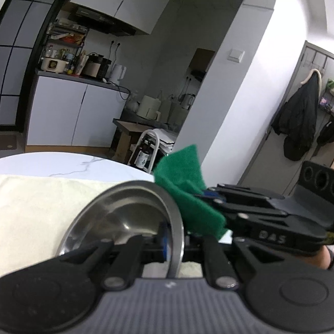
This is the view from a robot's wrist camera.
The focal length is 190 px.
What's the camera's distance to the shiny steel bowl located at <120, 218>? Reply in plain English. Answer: It's roughly 0.18 m from the lens.
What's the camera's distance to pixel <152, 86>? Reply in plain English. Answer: It's roughly 2.49 m from the lens.
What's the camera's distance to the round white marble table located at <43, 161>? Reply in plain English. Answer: It's roughly 0.31 m from the lens.
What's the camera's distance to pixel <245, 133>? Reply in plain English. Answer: It's roughly 1.28 m from the lens.
